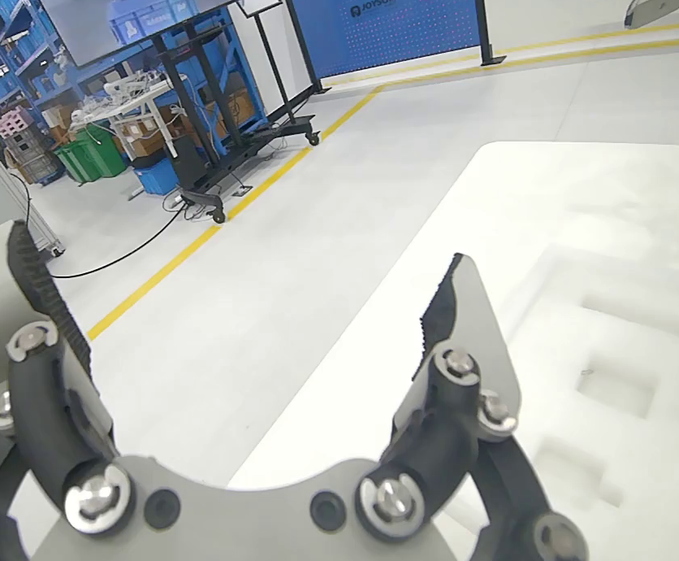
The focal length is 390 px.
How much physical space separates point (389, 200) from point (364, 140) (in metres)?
0.816

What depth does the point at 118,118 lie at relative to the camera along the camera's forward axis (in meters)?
2.648

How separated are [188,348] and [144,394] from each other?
22.3cm

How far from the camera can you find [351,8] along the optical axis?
3087mm

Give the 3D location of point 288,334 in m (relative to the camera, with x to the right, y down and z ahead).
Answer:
(-0.176, 0.188, 1.376)

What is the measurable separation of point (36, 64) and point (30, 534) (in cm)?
506.0

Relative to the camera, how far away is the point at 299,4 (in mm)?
3269

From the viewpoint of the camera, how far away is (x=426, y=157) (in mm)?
2108

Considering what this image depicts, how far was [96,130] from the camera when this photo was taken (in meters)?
3.398

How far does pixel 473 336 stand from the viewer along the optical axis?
10.2 centimetres

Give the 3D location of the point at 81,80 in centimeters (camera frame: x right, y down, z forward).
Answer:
(-241.3, -189.4, 307.6)

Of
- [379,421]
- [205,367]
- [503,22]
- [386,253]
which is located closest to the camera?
[379,421]

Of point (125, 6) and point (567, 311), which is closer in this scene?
point (567, 311)

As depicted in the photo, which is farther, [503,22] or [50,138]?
[50,138]

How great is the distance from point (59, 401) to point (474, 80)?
3180 mm

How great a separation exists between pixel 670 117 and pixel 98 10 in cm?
260.8

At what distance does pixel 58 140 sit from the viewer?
392.6cm

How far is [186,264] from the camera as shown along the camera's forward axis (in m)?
1.913

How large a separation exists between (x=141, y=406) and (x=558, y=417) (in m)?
1.275

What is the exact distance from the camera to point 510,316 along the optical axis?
1.487 ft

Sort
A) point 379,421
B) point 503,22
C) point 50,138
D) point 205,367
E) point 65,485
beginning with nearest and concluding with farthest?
point 65,485, point 379,421, point 205,367, point 503,22, point 50,138

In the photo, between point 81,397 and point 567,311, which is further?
point 567,311

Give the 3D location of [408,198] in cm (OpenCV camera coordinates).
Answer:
(31.1, -37.5, 185.8)
